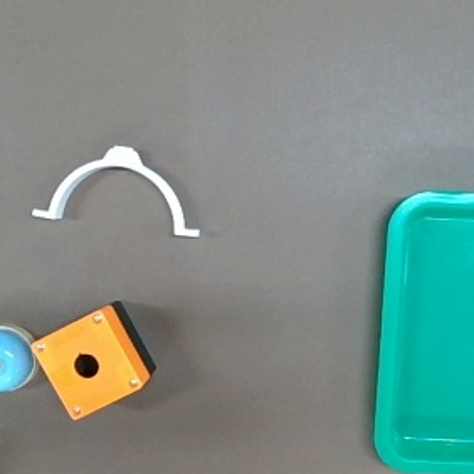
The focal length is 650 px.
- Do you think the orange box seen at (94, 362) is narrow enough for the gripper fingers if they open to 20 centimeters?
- Yes.
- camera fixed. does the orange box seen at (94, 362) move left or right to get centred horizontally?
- Right.
